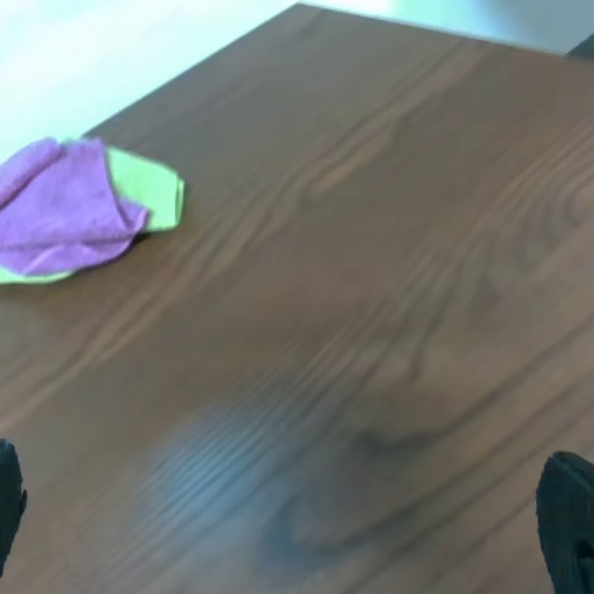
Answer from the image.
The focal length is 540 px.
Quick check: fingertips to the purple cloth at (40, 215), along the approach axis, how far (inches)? It's 14.2 in.
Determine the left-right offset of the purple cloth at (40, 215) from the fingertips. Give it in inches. Close to 7.8 in to the left.
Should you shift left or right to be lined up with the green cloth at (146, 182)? My answer: left.
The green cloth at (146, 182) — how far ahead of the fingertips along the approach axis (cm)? Roughly 41.8 cm ahead of the tips.
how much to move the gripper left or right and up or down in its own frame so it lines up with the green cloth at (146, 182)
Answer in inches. Go 4.8 in to the left and 1.5 in down.
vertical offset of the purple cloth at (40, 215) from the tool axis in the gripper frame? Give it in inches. The gripper should go 2.1 in down.
